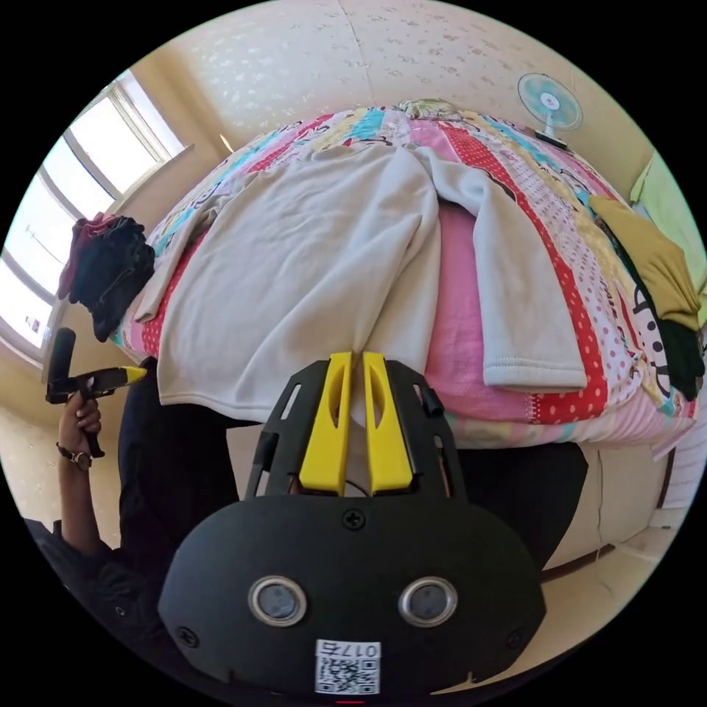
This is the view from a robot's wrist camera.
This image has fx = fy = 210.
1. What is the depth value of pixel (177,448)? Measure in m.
0.235 m
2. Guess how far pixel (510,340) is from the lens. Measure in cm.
13.0 cm
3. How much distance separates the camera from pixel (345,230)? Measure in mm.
236 mm
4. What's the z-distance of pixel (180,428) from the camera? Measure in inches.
10.1 in
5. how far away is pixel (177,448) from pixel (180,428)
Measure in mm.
35 mm
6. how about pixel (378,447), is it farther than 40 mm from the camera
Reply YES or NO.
YES
